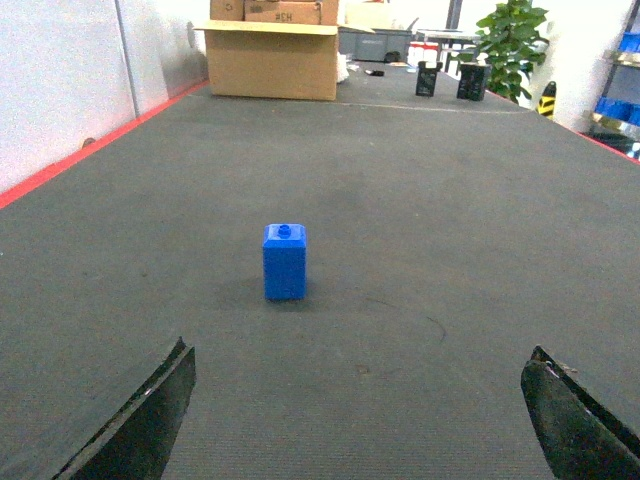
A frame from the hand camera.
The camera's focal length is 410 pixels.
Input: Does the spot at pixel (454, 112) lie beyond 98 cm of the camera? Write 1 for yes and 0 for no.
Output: 1
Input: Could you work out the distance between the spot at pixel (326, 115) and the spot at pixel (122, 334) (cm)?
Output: 102.6
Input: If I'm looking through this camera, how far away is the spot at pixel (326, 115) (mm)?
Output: 1262
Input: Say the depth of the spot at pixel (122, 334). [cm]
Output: 39.1
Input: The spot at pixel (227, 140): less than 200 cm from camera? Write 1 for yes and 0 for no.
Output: 1
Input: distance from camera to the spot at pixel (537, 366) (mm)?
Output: 97
